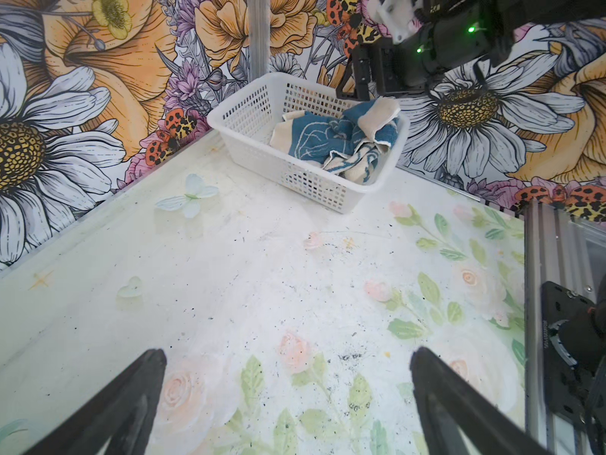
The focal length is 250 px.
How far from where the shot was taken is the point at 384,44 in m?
0.336

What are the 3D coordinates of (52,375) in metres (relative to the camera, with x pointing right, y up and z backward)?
(-0.308, -0.170, -0.301)

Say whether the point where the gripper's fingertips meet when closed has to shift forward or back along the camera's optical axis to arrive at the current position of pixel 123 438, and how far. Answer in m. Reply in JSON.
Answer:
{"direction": "back", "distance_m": 0.018}

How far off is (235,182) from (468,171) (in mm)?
539

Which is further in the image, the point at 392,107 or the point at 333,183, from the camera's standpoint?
the point at 392,107

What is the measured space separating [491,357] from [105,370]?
1.688 ft

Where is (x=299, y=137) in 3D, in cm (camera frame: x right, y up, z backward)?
(-1.0, 19.3, -58.0)

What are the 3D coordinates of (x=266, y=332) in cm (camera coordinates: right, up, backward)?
(-5.3, -13.7, -36.0)

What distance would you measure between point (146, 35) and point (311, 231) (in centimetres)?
43.6

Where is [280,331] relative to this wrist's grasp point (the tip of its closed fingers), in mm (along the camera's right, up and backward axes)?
(-27, -89, -268)

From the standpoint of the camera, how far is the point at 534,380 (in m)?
0.368

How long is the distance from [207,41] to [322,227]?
1.488ft

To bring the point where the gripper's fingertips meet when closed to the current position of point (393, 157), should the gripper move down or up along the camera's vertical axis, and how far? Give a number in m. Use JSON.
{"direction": "up", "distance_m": 0.161}

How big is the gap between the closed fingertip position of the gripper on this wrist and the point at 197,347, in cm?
29.6

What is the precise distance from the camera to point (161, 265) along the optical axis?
39.9 cm

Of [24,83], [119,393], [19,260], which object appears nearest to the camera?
[119,393]

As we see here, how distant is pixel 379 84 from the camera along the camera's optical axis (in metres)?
0.343

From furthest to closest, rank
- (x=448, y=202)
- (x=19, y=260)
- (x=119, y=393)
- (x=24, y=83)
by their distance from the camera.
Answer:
1. (x=448, y=202)
2. (x=19, y=260)
3. (x=24, y=83)
4. (x=119, y=393)

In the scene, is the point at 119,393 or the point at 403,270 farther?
the point at 403,270

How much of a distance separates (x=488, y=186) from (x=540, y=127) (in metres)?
0.142

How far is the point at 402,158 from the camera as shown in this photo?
674 mm

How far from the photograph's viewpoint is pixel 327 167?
0.500m

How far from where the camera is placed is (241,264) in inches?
16.44

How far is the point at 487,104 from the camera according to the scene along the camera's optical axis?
0.522 metres

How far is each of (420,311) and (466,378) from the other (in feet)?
0.297

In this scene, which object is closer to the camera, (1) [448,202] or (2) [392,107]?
(2) [392,107]

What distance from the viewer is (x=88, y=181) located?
1.451 feet
